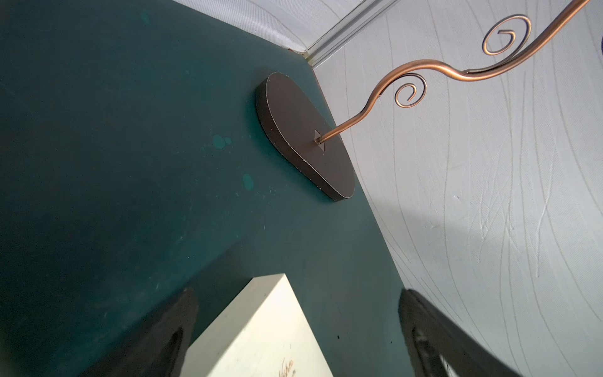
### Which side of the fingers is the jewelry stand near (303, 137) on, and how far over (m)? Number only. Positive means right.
0.005

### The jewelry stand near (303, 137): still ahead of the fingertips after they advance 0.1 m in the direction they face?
Yes

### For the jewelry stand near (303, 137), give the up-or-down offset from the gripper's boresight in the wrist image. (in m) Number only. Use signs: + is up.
0.015

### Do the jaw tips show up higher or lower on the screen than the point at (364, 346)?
Higher

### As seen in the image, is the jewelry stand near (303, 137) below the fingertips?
No

